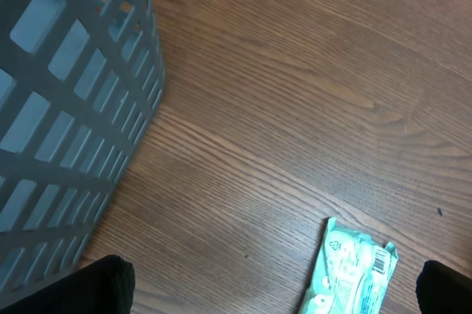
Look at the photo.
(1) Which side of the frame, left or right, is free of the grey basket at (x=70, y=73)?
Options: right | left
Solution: right
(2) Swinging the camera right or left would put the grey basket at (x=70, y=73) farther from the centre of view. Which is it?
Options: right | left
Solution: right
